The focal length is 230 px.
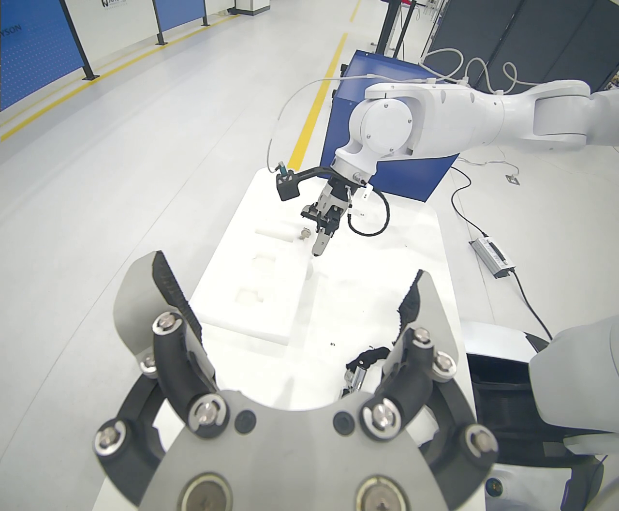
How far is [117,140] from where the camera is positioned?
5.796 ft

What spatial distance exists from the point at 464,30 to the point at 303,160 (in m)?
3.34

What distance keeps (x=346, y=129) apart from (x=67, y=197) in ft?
5.74

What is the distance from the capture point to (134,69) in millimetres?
2610

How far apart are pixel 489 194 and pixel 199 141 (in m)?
2.52

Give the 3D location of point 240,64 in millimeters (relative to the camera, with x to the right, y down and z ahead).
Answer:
(-741, -2590, 2942)

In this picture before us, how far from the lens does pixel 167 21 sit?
10.184 ft

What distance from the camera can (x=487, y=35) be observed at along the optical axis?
271.7cm

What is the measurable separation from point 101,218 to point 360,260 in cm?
152.5

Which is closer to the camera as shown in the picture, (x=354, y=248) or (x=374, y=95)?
(x=374, y=95)

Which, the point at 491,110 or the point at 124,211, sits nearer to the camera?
the point at 491,110

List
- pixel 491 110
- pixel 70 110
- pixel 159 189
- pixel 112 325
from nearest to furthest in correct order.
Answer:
pixel 491 110, pixel 112 325, pixel 159 189, pixel 70 110

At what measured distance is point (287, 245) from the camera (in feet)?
1.83

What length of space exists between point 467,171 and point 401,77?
1.74 metres

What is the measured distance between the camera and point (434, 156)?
0.40 m

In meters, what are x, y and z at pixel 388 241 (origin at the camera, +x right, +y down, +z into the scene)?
(0.257, -0.052, 0.645)

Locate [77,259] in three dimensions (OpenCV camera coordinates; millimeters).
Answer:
(-1147, -4, 1156)

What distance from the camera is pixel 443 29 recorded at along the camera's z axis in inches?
114.16

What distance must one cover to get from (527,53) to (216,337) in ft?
16.02

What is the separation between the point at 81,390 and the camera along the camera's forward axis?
84.1cm

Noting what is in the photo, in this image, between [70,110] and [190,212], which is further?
[70,110]

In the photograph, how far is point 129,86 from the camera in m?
2.34

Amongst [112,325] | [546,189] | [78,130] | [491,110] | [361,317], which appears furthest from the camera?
[546,189]
